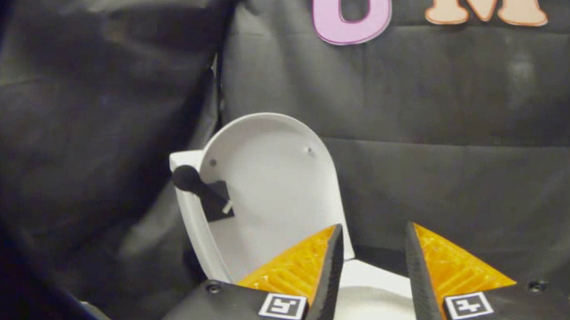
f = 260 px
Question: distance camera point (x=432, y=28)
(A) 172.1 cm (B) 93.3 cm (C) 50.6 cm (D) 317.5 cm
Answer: C

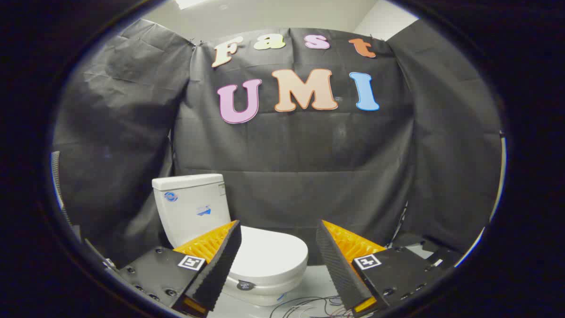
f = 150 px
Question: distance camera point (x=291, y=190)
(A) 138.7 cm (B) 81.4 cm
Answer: B

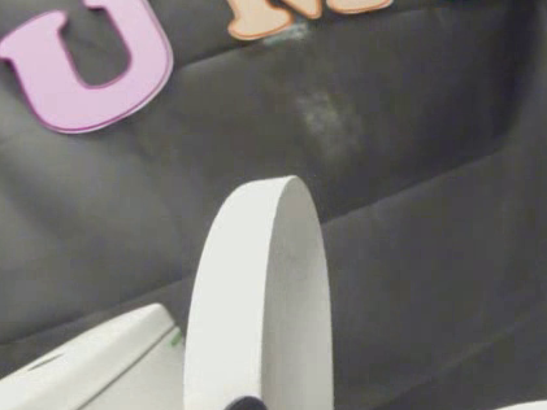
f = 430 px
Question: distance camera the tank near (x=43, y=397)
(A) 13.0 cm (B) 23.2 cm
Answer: B

